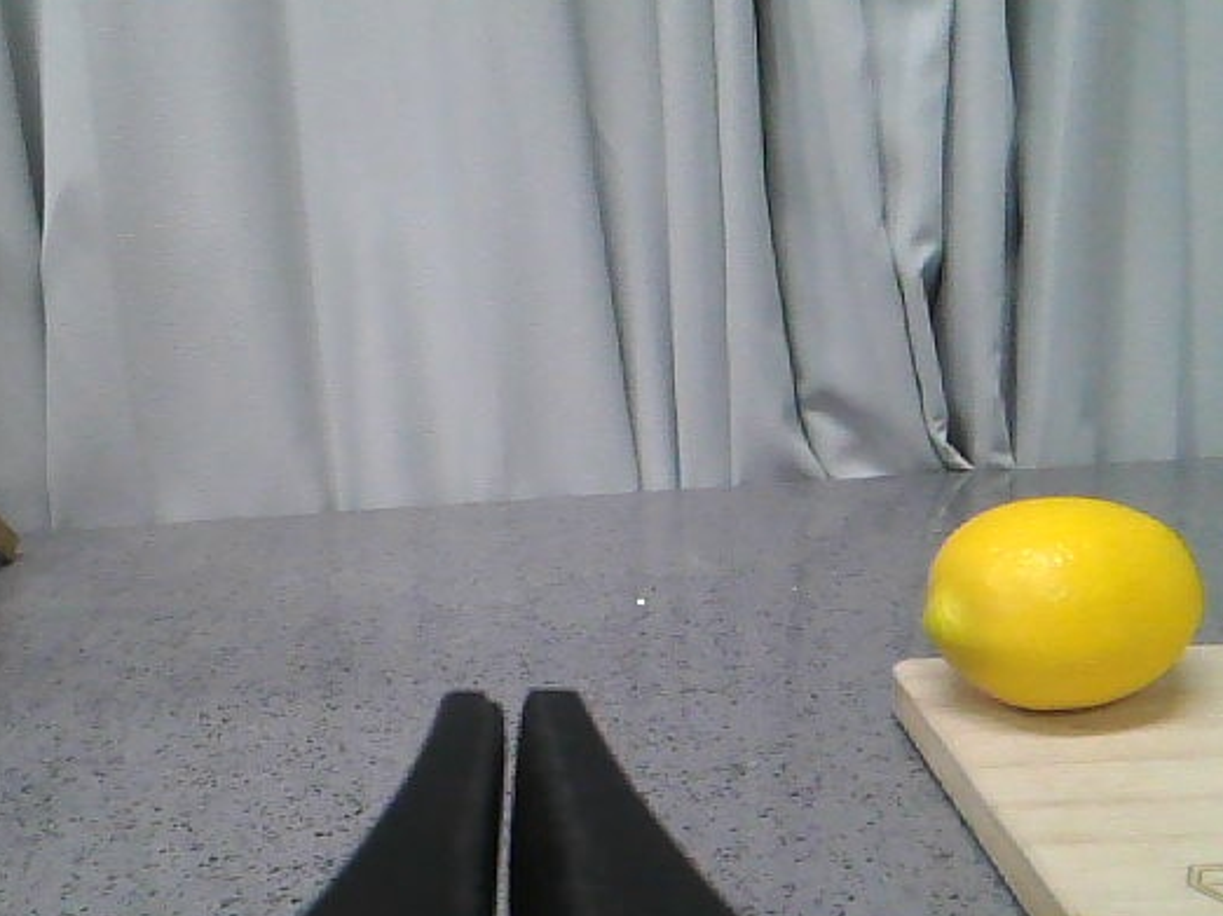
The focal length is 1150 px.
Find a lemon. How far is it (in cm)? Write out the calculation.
Pixel: (1064, 598)
Edges: (1063, 497), (1063, 708)
Apparent span = 708 - 497 = 211 px
Physical span ≈ 6.4 cm
Distance = focal length × physical span / apparent span = 1150 × 6.4 / 211 = 34.9 cm
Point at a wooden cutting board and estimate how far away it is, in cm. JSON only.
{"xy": [1116, 814], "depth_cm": 30.4}
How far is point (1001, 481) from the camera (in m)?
0.697
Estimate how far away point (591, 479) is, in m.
0.732
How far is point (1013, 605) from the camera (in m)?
0.338
